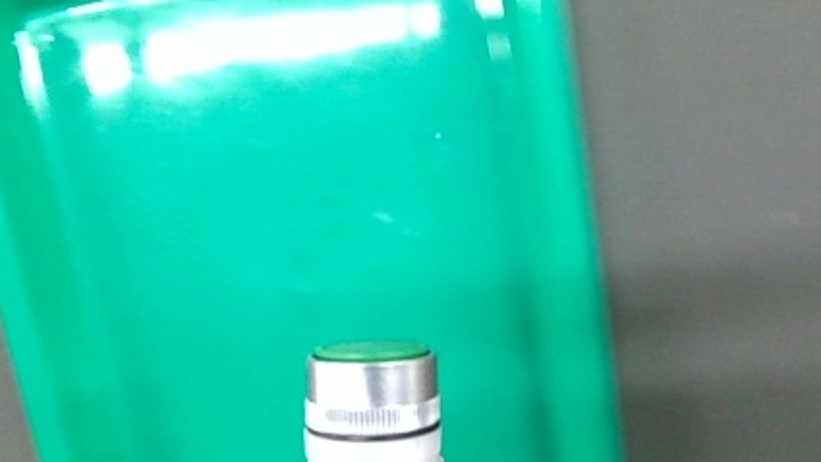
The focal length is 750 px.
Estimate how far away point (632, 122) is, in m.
0.335
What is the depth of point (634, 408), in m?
0.361
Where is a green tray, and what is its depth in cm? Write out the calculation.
Location: (265, 124)
Edges: (2, 323), (589, 207)
Apparent size = sqrt((589 - 2)^2 + (323 - 207)^2) = 598 px
Real size: about 26.8 cm
Distance from the camera = focal length * real size / apparent size = 750 * 26.8 / 598 = 33.6 cm
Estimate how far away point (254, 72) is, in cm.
33.9
